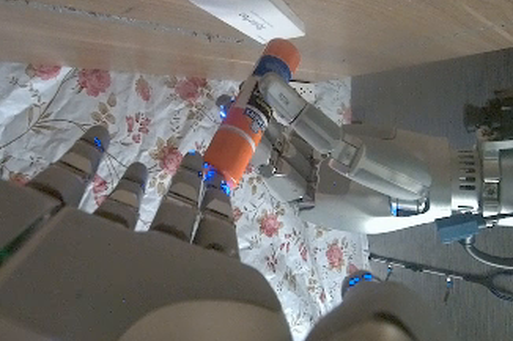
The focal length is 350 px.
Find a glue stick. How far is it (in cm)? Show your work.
Position in the image: (235, 143)
Opposite edges: (234, 101), (269, 119)
Size in the image = √((269 − 234)² + (119 − 101)²) = 39 px
Actual size ≈ 2.6 cm
Distance from the camera = focal length × actual size / size in the image = 350 × 2.6 / 39 = 23.3 cm
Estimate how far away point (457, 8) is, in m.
0.430
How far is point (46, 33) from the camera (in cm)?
43.3
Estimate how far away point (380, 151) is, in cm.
22.0
